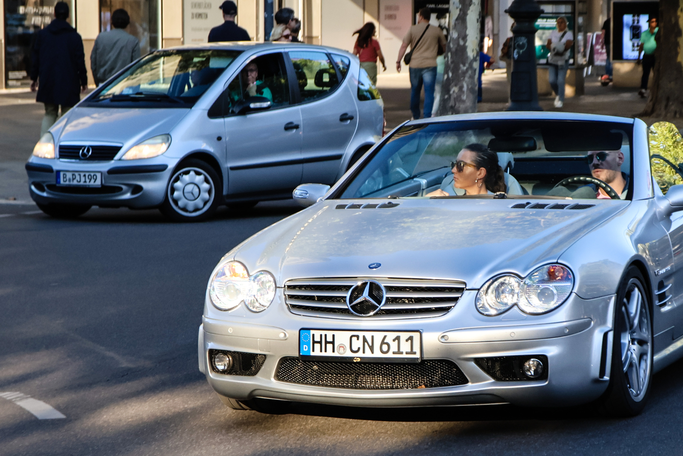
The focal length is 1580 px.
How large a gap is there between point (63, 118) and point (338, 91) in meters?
2.84

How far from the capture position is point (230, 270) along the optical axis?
271 inches

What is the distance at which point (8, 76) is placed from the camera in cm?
3445

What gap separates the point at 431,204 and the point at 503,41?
46188 millimetres

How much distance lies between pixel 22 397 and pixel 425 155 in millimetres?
2292

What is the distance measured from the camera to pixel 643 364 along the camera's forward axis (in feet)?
22.7

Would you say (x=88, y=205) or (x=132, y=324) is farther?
(x=88, y=205)

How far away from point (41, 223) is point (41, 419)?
8.27m

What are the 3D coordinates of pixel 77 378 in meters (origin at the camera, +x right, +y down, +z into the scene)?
(-1.33, 0.76, 8.02)

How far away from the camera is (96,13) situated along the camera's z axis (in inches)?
1424

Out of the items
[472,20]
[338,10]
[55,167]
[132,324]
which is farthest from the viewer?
[338,10]

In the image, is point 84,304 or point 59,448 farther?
point 84,304

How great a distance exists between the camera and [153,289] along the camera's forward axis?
428 inches

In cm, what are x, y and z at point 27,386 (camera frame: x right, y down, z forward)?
(-154, 78, 784)

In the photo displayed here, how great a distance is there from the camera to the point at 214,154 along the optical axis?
15.4m

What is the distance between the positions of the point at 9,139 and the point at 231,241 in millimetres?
11039

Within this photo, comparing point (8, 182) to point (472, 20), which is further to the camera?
point (472, 20)

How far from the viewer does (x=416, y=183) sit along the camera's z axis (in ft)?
25.9

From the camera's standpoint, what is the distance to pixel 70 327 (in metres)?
9.48

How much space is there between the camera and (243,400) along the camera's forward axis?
6.89 m

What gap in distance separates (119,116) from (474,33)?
12023 mm

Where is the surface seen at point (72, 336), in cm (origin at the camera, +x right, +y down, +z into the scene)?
(-155, 63, 918)

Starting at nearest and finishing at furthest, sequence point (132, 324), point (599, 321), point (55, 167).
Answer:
point (599, 321), point (132, 324), point (55, 167)
